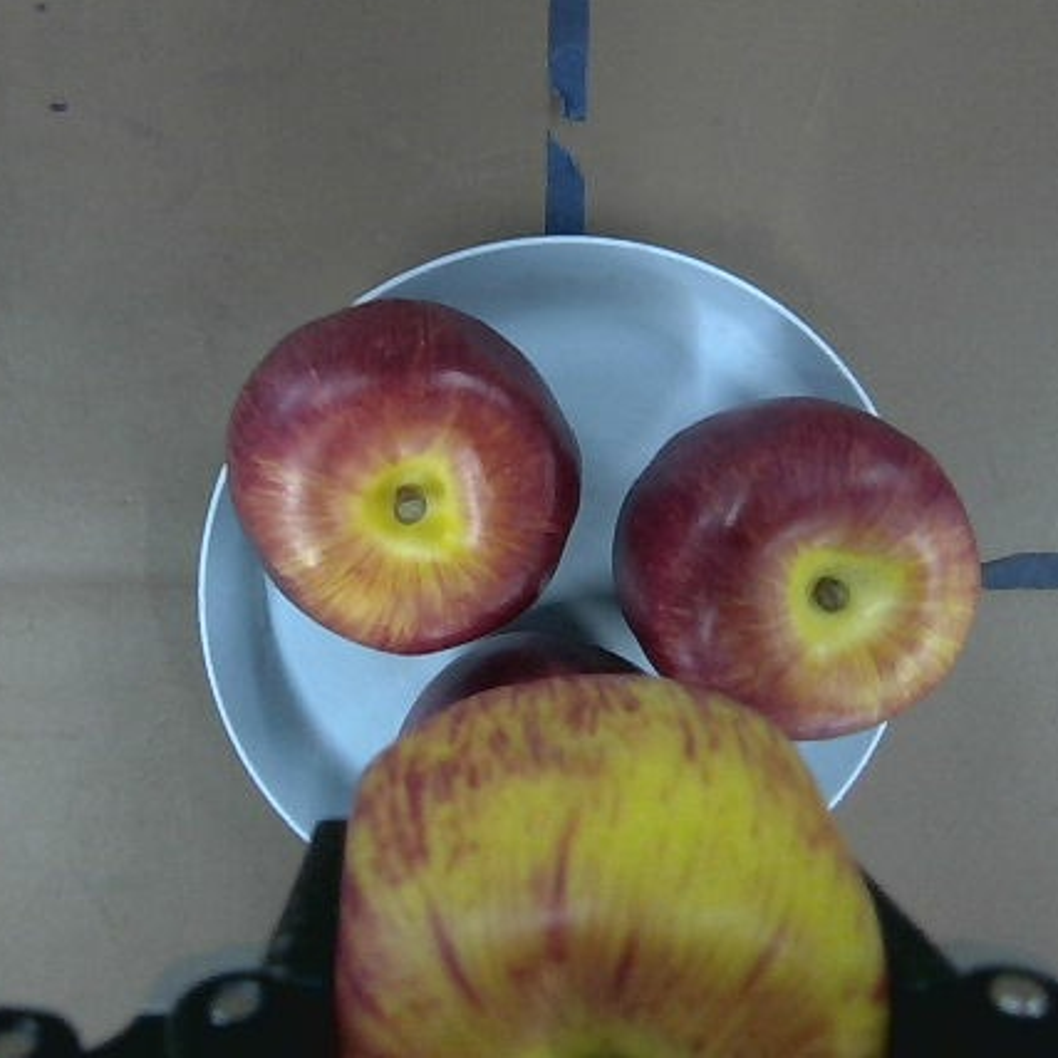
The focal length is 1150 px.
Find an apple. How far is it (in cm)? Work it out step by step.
Position in the image: (605, 861)
Edges: (345, 867), (856, 867)
Size in the image = 856 - 345 = 511 px
Real size ~ 5.5 cm
Depth = focal length * real size / size in the image = 1150 * 5.5 / 511 = 12.4 cm
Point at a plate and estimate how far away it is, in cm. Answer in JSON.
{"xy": [645, 328], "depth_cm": 29.1}
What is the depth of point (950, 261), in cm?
30.0
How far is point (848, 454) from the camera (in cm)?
24.1
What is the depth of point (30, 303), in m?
0.29
